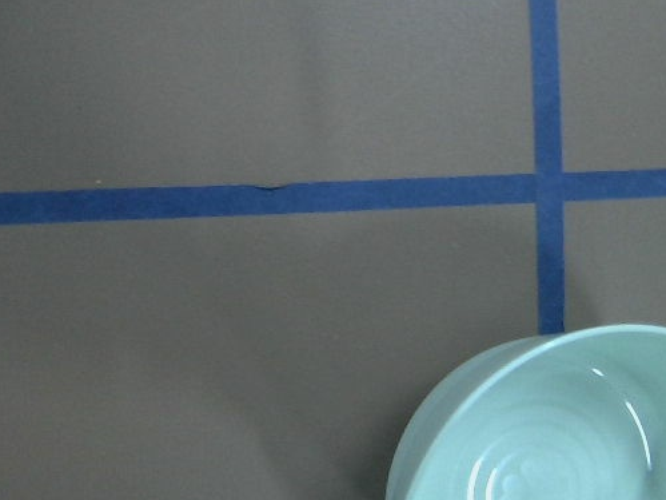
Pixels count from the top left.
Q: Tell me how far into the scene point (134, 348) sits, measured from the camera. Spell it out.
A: Twenty centimetres.
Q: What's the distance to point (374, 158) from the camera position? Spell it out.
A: Twenty centimetres.
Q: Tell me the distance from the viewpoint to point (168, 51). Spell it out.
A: Nineteen centimetres.
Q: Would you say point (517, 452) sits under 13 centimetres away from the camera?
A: No.
